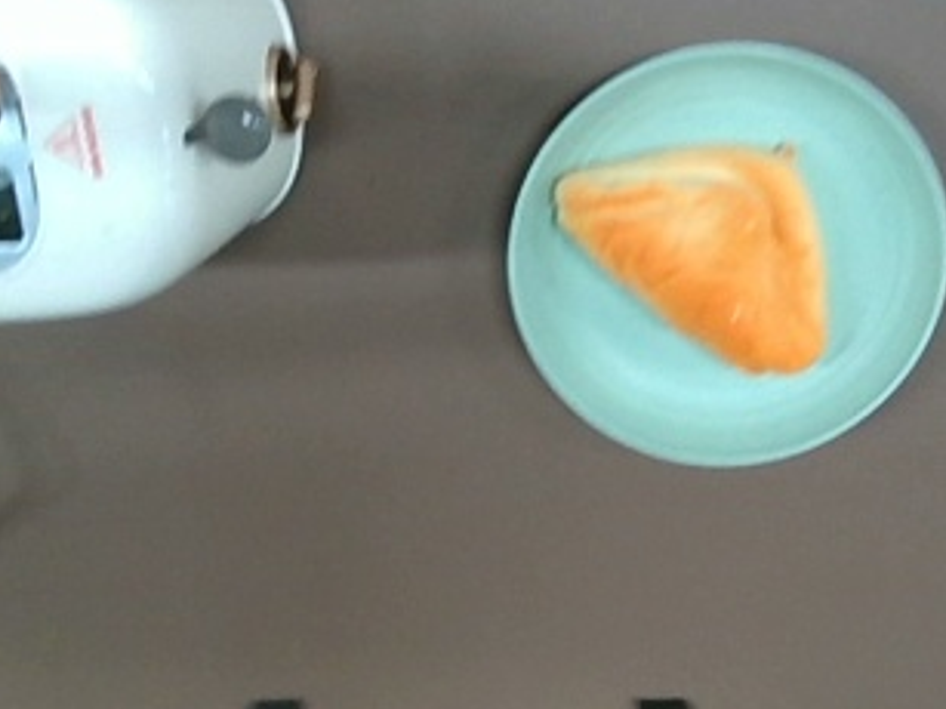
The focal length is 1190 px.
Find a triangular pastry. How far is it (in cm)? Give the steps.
Pixel: (707, 232)
Endpoints: (593, 258), (821, 258)
Size in the image = 821 − 593 = 228 px
True size ≈ 10.3 cm
Depth = focal length × true size / size in the image = 1190 × 10.3 / 228 = 53.8 cm
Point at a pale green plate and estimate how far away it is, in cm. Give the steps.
Pixel: (623, 371)
Endpoints: (730, 44), (730, 463)
Size in the image = 463 − 44 = 419 px
True size ≈ 20.0 cm
Depth = focal length × true size / size in the image = 1190 × 20.0 / 419 = 56.8 cm
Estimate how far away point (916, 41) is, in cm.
52.8
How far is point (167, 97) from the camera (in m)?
0.41
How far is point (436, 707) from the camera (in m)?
0.67
